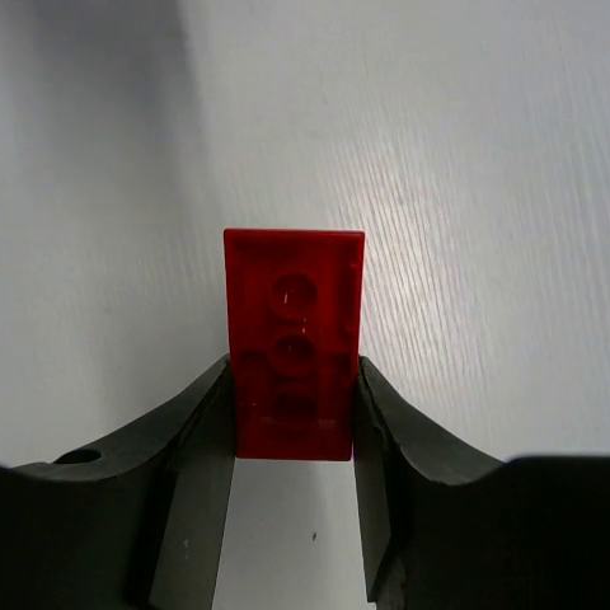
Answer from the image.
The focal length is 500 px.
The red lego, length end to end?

Approximately 61 mm.

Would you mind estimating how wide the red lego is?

Approximately 33 mm.

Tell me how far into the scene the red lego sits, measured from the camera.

Approximately 127 mm.

